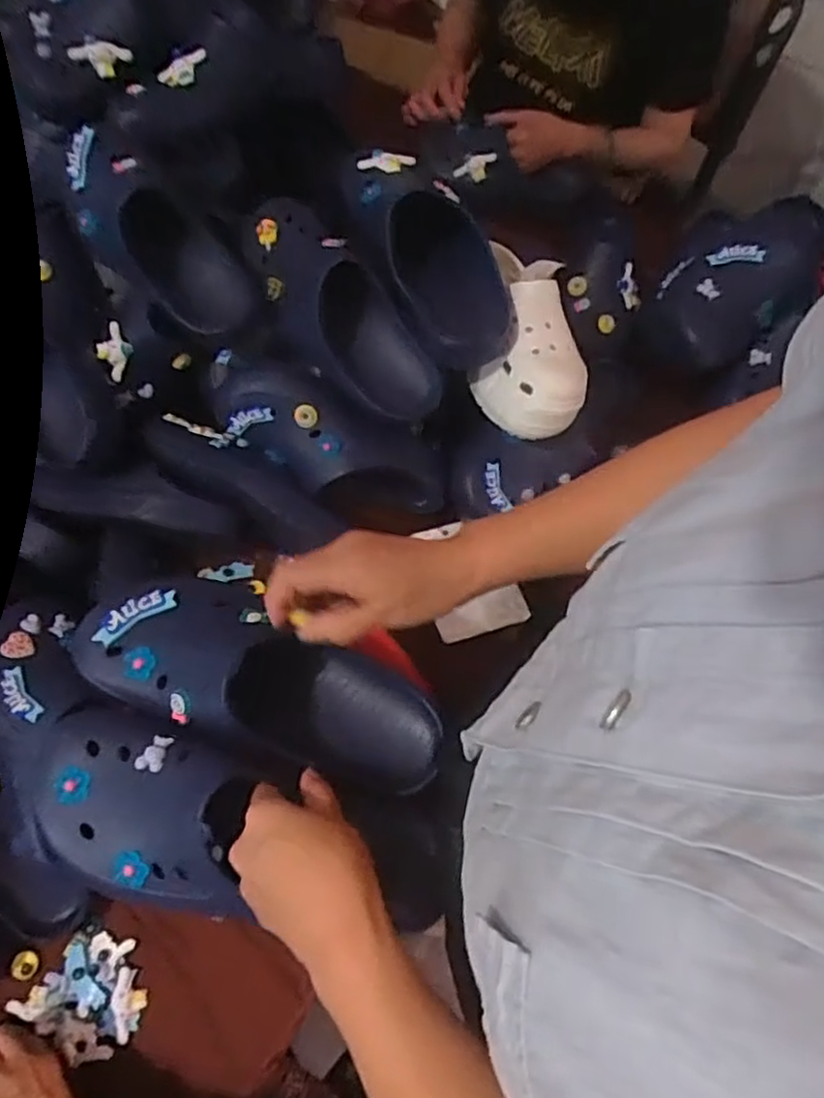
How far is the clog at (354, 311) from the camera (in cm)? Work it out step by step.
Edge pixels: (256, 209), (417, 424)
Real size ≈ 28.3 cm
Apparent size = √((417 − 256)² + (424 − 209)²) = 269 px
Focal length ≈ 700 px
Distance from the camera = focal length × real size ÷ apparent size = 700 × 28.3 ÷ 269 = 73.6 cm
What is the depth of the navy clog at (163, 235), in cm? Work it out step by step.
Edge pixels: (65, 149), (251, 326)
Real size ≈ 26.0 cm
Apparent size = √((251 − 65)² + (326 − 149)²) = 257 px
Distance from the camera = focal length × real size ÷ apparent size = 700 × 26.0 ÷ 257 = 70.8 cm
